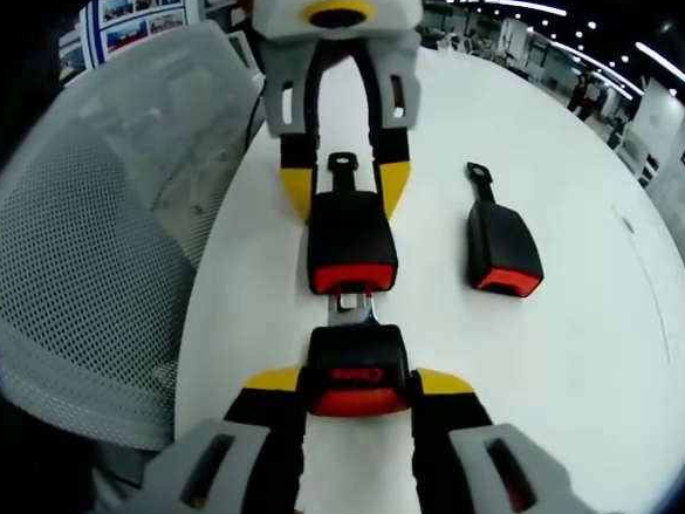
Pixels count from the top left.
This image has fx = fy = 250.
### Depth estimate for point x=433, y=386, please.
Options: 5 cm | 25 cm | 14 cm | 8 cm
8 cm

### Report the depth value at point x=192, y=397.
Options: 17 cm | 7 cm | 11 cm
11 cm

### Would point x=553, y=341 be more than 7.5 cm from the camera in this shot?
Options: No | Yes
Yes

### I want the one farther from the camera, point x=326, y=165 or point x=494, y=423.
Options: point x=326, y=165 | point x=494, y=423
point x=326, y=165

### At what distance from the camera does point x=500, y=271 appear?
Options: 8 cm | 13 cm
13 cm

